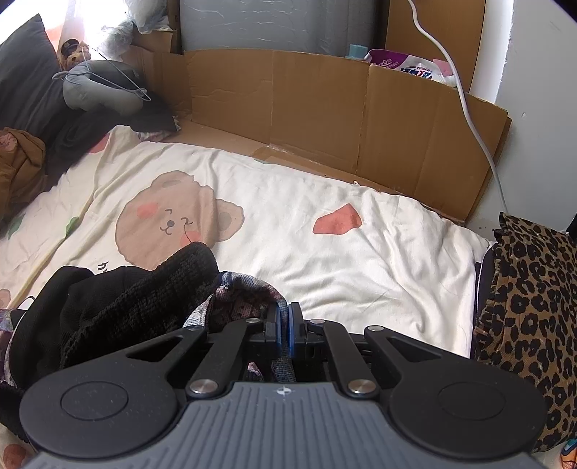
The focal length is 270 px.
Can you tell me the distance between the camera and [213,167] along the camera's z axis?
479 millimetres

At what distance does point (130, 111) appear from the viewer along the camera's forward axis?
0.581 m

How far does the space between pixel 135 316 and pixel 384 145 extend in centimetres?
44.3

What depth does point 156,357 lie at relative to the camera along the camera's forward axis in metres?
0.071

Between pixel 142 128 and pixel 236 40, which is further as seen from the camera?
pixel 142 128

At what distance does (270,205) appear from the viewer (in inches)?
15.97

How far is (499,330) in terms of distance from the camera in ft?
0.604

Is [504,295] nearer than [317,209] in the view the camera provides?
Yes

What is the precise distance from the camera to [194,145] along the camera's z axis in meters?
0.602

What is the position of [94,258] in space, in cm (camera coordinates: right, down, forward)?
(-28.3, 3.3, 31.7)

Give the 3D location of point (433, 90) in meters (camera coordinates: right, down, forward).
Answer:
(0.216, -0.215, 0.316)

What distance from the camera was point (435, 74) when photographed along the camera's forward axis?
35.6 centimetres

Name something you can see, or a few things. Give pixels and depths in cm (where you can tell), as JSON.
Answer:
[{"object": "bed", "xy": [361, 252], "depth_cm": 34.0}, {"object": "leopard-print cloth", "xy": [527, 307]}]

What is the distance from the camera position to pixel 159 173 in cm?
45.6

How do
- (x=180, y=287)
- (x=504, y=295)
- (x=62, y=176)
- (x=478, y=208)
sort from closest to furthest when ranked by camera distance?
(x=180, y=287)
(x=504, y=295)
(x=478, y=208)
(x=62, y=176)

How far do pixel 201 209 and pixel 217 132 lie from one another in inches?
13.96

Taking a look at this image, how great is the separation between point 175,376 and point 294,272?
10.29 inches
